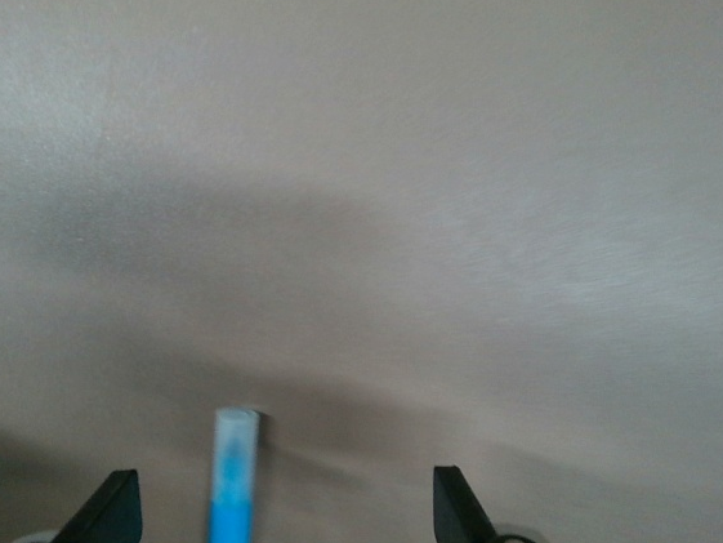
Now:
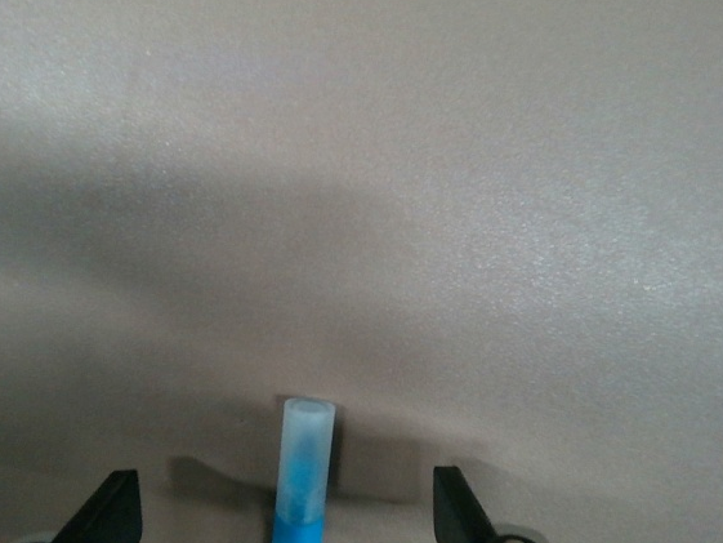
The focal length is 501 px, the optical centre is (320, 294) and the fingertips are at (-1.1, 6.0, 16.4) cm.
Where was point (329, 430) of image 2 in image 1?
[253, 432]
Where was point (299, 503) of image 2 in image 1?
[228, 492]
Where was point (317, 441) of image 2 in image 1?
[243, 442]
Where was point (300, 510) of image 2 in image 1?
[229, 497]
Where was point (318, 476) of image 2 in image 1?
[244, 470]
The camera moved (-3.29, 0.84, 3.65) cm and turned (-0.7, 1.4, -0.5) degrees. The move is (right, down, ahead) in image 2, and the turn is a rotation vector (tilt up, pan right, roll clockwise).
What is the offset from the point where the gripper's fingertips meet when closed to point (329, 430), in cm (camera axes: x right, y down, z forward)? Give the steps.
Same point in image 1: (253, 432)
Lens distortion: small
Corrected for the turn = (253, 432) rotated by (0.7, -1.4, 0.5) degrees = (240, 425)
Parallax in x = 240 - 329 = -89 px
Pixels from centre = 240 - 320 = -80 px
Depth = (focal length * move right - pixels from centre * move ahead) / parallax = (501 * (-3.29) - (-80) * 3.65) / (-89) = (-1648.29 - (-292)) / (-89) = -1356.29 / (-89) = 15.2 cm
Right of the camera = (x - centre x) * depth / focal length = (329 - 320) * 15.2 / 501 = 0.3 cm
Down from the camera = (y - centre y) * depth / focal length = (430 - 294) * 15.2 / 501 = 4.1 cm
Offset = (right, down, depth) - fingertips = (0.3, 4.1, 15.2) - (-1.1, 6.0, 16.4) = (1.4, -1.9, -1.2) cm
Between the fingers? no
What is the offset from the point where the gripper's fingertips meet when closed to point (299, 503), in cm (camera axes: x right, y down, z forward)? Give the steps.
Same point in image 1: (228, 492)
Lens distortion: small
Corrected for the turn = (228, 492) rotated by (0.7, -1.4, 0.5) degrees = (214, 485)
Parallax in x = 214 - 299 = -85 px
Pixels from centre = 214 - 320 = -106 px
Depth = (focal length * move right - pixels from centre * move ahead) / parallax = (501 * (-3.29) - (-106) * 3.65) / (-85) = (-1648.29 - (-386.9)) / (-85) = -1261.39 / (-85) = 14.8 cm
Right of the camera = (x - centre x) * depth / focal length = (299 - 320) * 14.8 / 501 = -0.6 cm
Down from the camera = (y - centre y) * depth / focal length = (503 - 294) * 14.8 / 501 = 6.2 cm
Offset = (right, down, depth) - fingertips = (-0.6, 6.2, 14.8) - (-1.1, 6.0, 16.4) = (0.5, 0.2, -1.6) cm
Between the fingers? yes
